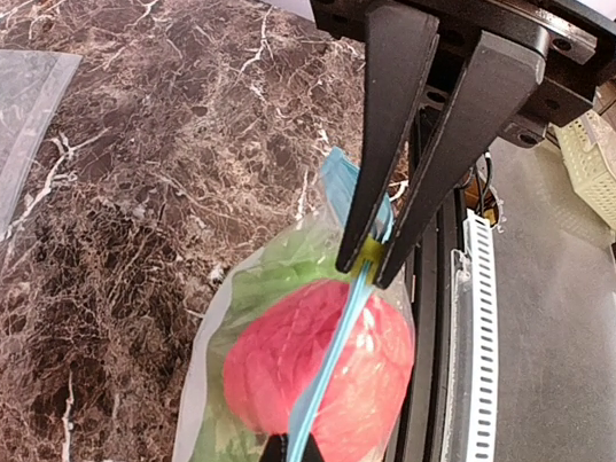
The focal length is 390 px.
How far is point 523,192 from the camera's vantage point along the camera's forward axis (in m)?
0.544

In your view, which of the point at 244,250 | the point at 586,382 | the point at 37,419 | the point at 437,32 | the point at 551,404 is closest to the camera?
the point at 437,32

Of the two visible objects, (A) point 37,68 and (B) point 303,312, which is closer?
(B) point 303,312

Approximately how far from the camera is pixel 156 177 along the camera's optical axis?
319 millimetres

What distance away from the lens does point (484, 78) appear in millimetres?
90

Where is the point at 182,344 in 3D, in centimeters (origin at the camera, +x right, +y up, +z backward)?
(-8.8, -8.1, -26.2)

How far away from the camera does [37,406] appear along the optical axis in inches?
7.79

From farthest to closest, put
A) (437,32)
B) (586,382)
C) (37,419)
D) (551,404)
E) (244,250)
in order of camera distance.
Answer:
(586,382)
(551,404)
(244,250)
(37,419)
(437,32)

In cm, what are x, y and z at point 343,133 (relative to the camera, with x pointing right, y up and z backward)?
(4.1, 11.0, -43.8)

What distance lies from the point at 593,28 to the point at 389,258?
0.095 metres

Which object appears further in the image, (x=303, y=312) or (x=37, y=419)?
(x=37, y=419)

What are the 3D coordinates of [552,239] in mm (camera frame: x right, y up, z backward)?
(370, -10, -518)

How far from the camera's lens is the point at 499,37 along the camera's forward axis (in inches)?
3.42

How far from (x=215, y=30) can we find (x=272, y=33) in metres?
0.082

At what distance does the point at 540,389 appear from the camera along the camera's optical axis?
369 mm

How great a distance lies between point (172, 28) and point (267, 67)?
0.133 metres

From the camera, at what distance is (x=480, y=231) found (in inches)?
17.66

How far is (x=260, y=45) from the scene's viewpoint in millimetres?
472

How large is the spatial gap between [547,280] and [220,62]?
501 millimetres

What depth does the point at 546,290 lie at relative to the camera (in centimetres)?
45.3

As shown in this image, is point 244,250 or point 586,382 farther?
point 586,382

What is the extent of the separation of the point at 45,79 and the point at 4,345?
26.9 cm

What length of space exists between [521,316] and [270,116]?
36.5 centimetres
